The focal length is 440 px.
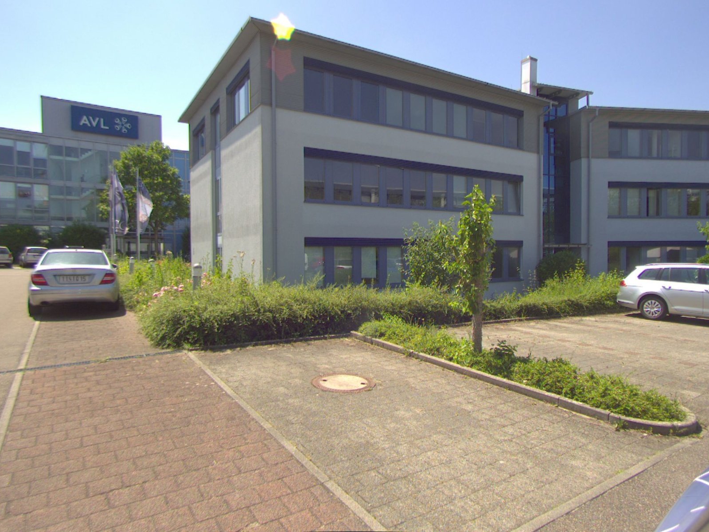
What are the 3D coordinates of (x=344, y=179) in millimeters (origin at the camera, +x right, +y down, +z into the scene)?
(-381, -3273, 17321)

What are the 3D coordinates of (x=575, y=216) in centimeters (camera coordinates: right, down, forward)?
(1249, -270, 2474)

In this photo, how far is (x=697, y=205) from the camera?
94.7ft

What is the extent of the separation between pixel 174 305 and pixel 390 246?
1228cm

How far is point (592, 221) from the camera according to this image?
23.9 meters

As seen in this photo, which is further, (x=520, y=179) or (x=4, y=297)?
(x=520, y=179)

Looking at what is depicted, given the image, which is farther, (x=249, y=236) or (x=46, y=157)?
(x=46, y=157)

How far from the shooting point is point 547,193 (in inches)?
960

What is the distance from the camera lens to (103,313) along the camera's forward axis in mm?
10016

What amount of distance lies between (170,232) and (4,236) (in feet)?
46.5

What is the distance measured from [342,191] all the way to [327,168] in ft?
3.54

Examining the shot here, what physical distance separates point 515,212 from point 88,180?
41.0 meters

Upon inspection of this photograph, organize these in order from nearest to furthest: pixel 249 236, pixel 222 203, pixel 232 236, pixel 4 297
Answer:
1. pixel 4 297
2. pixel 249 236
3. pixel 232 236
4. pixel 222 203

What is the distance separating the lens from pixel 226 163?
63.4 ft

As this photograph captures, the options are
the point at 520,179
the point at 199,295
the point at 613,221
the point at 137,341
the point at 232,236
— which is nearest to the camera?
the point at 137,341

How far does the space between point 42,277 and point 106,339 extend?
355cm

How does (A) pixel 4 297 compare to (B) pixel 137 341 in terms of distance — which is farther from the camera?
(A) pixel 4 297

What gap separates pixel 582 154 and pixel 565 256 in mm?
6970

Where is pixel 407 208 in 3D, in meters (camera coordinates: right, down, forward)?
(2.21, -2.34, 18.49)

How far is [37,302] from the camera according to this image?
30.2 ft

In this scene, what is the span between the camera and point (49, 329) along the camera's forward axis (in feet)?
26.4

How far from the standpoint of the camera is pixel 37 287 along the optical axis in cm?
915

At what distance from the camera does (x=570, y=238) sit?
983 inches
